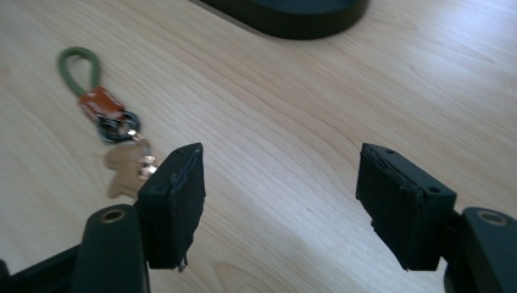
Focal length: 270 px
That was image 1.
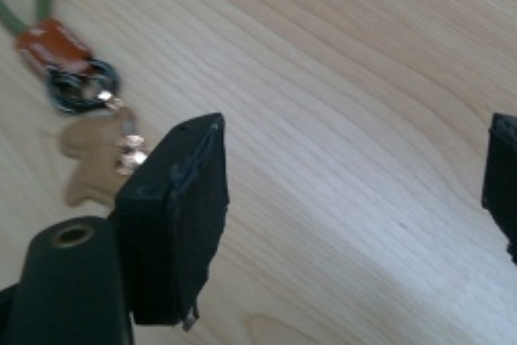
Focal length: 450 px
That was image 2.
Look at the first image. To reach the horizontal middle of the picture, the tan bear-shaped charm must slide right.
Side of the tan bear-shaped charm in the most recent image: left.
